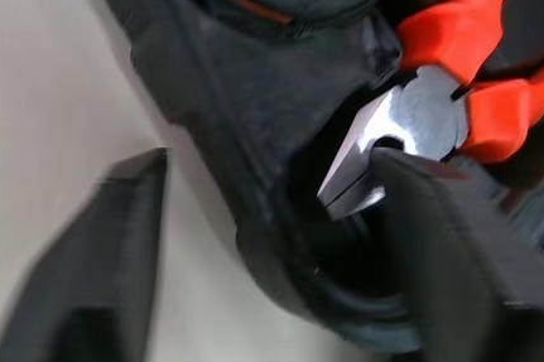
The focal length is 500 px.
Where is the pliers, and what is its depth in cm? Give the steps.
Location: (444, 112)
Endpoints: (418, 14), (521, 147)
Size in the image = sqrt((521 - 418)^2 + (147 - 14)^2) = 168 px
True size ≈ 4.3 cm
Distance = focal length * true size / size in the image = 500 * 4.3 / 168 = 12.8 cm
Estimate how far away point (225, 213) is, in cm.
11.0
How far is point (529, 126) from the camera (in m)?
0.134
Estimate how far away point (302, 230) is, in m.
0.104
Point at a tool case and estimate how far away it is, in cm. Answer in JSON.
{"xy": [265, 97], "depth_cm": 10.2}
